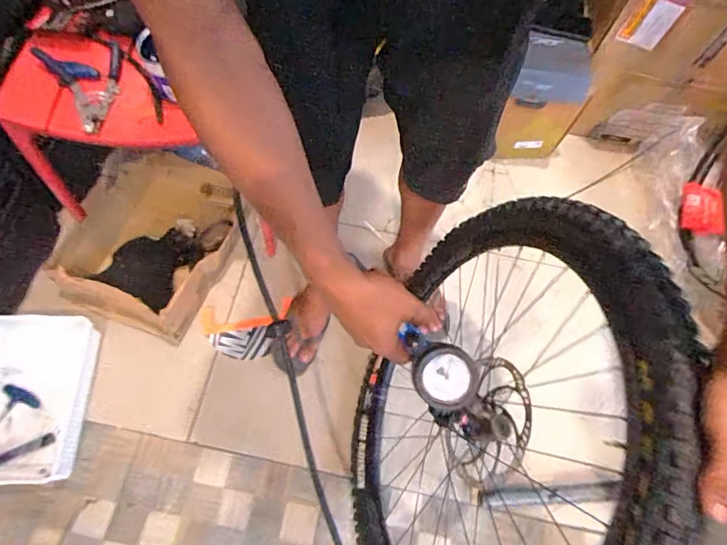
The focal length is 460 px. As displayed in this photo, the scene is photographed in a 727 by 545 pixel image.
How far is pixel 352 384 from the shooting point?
1044 millimetres

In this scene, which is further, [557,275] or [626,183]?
[626,183]

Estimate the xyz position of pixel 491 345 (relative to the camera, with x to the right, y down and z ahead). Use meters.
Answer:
(0.197, 0.114, 0.727)

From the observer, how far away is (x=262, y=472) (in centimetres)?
95.4

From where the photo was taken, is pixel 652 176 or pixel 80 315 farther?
pixel 652 176

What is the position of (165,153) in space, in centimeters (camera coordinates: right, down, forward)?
(-49.7, -29.7, 114.1)

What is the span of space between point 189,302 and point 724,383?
0.924m

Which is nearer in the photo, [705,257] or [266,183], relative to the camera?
[266,183]

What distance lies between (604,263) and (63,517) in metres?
1.048

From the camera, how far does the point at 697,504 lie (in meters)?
0.400

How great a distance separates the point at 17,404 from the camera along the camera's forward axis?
958 mm

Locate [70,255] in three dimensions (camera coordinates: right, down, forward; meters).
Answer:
(-0.654, -0.037, 1.010)

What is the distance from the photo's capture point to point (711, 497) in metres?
0.393

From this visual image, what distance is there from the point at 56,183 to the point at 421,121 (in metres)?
0.731

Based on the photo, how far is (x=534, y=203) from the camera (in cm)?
70.6

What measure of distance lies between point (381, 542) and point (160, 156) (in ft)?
3.233

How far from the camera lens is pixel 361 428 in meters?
0.962

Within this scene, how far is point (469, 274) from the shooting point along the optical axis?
840 mm

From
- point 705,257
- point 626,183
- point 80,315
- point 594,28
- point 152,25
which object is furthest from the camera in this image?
point 626,183

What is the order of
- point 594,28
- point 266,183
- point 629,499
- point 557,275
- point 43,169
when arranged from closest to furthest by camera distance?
point 266,183 → point 629,499 → point 557,275 → point 43,169 → point 594,28

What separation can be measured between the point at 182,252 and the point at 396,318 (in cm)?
82.5

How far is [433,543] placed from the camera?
92.1 centimetres

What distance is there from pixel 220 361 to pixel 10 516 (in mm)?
483
